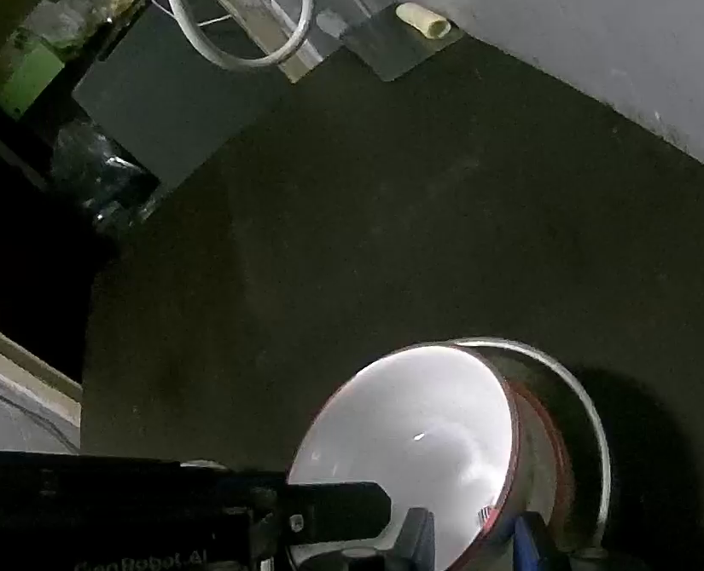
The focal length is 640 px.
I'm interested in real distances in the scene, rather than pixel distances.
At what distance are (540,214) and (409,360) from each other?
17.0 centimetres

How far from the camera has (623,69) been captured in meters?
0.30

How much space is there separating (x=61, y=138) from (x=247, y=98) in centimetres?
91.2

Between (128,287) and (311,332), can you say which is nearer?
(311,332)

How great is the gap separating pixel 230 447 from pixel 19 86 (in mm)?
1906

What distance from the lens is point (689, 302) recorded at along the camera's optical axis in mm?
236

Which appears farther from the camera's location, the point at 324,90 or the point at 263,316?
the point at 324,90

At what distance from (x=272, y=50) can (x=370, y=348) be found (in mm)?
700

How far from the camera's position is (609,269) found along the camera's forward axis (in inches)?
10.74

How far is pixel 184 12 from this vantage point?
71.2 cm

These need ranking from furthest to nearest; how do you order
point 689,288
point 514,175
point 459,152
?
point 459,152
point 514,175
point 689,288

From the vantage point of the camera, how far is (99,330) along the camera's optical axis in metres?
0.64

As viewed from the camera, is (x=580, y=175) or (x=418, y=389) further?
(x=580, y=175)

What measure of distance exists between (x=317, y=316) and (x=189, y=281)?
0.652 feet

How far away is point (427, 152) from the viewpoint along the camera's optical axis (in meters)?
0.43

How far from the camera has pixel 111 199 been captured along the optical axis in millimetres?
1790

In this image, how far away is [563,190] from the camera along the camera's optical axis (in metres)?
0.32

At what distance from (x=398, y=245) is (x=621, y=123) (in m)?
0.15

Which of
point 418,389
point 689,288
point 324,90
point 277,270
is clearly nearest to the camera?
point 418,389

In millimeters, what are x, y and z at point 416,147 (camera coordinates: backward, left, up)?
(-440, -43, 98)

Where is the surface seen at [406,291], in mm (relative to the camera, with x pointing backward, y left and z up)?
(-352, -30, -3)

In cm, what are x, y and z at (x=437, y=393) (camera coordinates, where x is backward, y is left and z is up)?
(-18.5, -2.5, -3.2)

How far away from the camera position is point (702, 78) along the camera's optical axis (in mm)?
229
